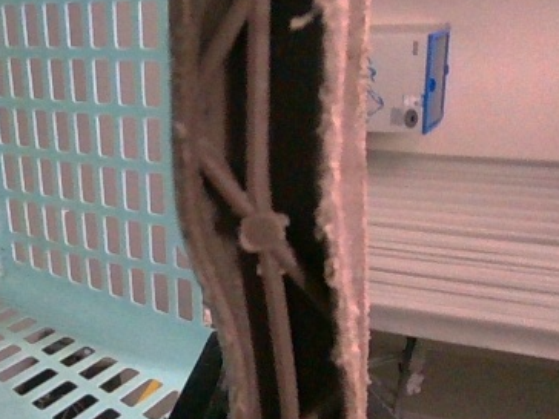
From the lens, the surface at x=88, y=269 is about 13.2 in away.
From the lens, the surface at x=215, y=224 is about 2.9 in away.
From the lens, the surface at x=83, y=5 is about 11.4 in away.
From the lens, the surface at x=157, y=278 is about 12.4 in away.
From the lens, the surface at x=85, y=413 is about 11.0 in away.
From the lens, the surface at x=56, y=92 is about 12.3 in away.
